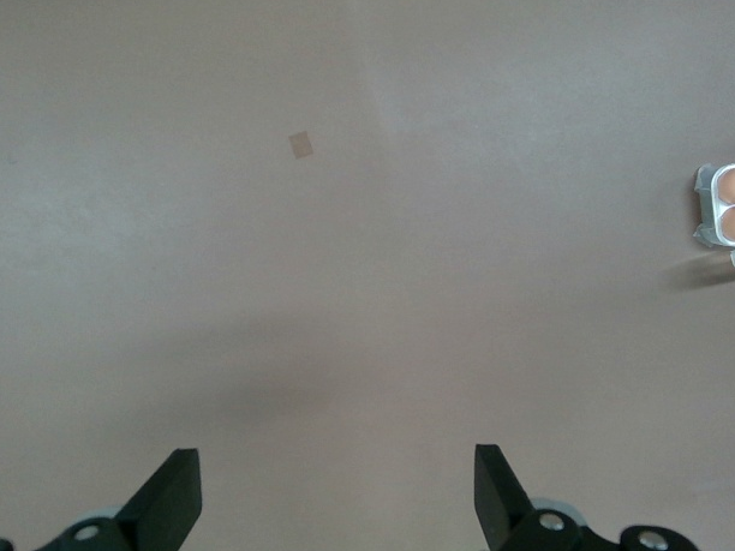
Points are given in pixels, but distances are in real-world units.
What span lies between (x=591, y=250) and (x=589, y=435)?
9.94 inches

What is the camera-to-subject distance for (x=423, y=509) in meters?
0.647

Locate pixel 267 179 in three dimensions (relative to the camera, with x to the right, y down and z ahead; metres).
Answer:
(-0.127, -0.121, 0.590)

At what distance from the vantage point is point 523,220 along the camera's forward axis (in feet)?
1.936

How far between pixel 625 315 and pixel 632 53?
0.324 m

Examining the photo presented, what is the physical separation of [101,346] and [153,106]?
32.4 centimetres

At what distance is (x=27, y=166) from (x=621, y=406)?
2.762 ft

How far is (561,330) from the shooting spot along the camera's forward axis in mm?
608

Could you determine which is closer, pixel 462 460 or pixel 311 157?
pixel 311 157

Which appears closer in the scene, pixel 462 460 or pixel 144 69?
pixel 144 69

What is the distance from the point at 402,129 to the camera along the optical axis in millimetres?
578

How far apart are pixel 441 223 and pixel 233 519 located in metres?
0.506

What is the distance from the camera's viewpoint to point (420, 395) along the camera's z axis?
2.048ft

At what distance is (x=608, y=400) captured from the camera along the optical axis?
2.031ft

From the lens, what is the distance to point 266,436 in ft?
2.092

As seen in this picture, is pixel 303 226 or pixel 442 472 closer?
pixel 303 226

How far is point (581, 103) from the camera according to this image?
56.9 centimetres

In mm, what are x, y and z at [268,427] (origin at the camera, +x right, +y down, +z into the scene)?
(-136, 209, 636)

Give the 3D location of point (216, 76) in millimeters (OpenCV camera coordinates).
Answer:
(-186, -246, 574)

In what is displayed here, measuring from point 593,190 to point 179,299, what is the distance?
552 millimetres

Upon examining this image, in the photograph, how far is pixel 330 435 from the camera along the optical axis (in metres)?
0.635
